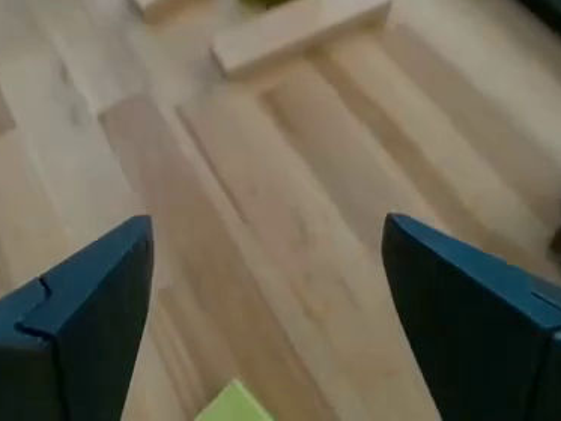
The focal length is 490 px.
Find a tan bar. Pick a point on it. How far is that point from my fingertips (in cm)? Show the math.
Where the fingertips would meet: at (274, 233), depth ≈ 10.9 cm
Tan bar: at (301, 26), depth ≈ 30.8 cm
Ahead = object depth − fingertip depth = 30.8 − 10.9 = 19.9 cm
Right of the fingertips ≈ 3.6 cm
Down from the fingertips ≈ -9.7 cm
Distance = √(ahead² + right² + down²) = √(19.9² + 3.6² + (-9.7)²) = 22.4 cm
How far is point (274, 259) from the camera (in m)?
0.260
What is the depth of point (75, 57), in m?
0.327
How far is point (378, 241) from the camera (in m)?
0.260
